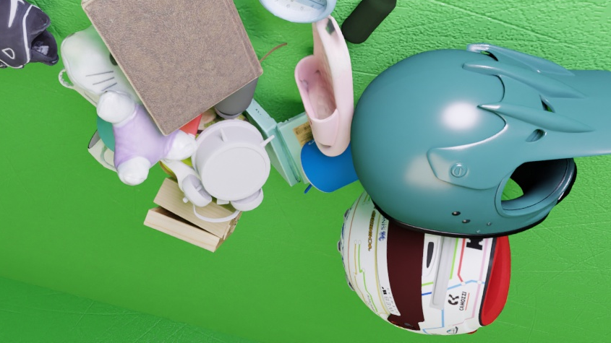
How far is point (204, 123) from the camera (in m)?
0.976
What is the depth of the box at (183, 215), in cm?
114.7
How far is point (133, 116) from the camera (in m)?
0.782
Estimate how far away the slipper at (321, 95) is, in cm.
78.7
